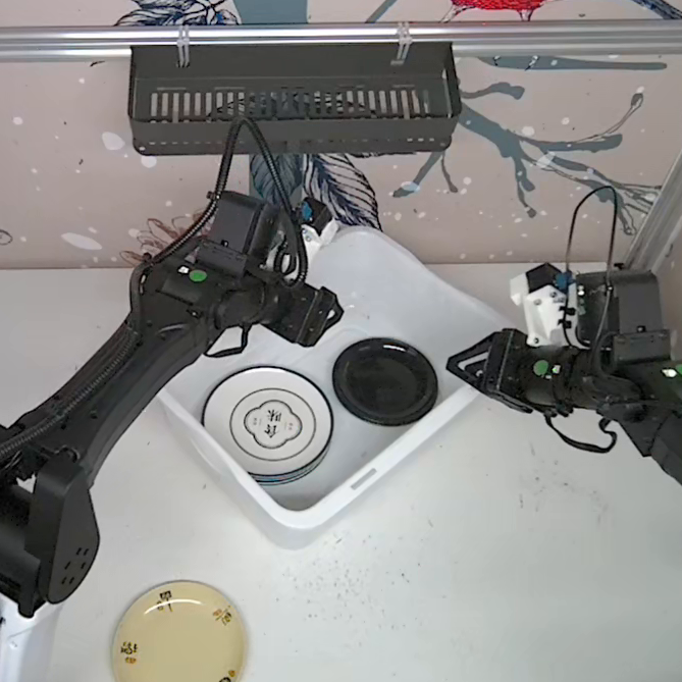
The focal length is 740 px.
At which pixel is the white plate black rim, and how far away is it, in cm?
(273, 420), 102.7 cm
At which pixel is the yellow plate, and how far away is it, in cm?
(178, 652), 85.2 cm
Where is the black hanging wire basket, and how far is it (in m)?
(181, 100), 0.956 m
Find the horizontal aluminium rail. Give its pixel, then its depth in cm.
(303, 37), 95.7 cm
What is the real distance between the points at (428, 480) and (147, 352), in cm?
54.0
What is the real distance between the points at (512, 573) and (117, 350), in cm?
60.0
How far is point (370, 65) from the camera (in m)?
0.954
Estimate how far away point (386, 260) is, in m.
1.073
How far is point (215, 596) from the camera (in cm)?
88.0
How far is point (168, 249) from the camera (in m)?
0.707
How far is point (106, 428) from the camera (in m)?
0.566
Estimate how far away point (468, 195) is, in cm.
116.8
